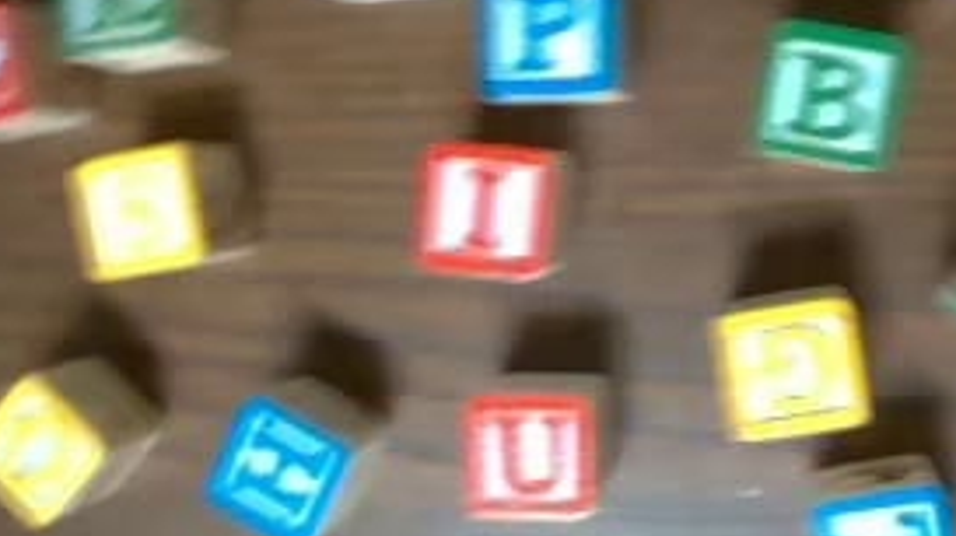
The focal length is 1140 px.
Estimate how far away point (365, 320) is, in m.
0.310
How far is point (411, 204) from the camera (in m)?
0.305
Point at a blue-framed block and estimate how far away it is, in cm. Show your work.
Location: (548, 5)
Edge pixels: (481, 33), (621, 33)
Apparent size = 621 - 481 = 140 px
Real size: about 3.3 cm
Depth = focal length * real size / apparent size = 1140 * 3.3 / 140 = 26.9 cm
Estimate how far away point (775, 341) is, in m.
0.264
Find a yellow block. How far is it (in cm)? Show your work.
Location: (789, 348)
Edge pixels: (724, 378), (862, 355)
Apparent size = sqrt((862 - 724)^2 + (378 - 355)^2) = 140 px
Real size: about 3.2 cm
Depth = focal length * real size / apparent size = 1140 * 3.2 / 140 = 26.1 cm
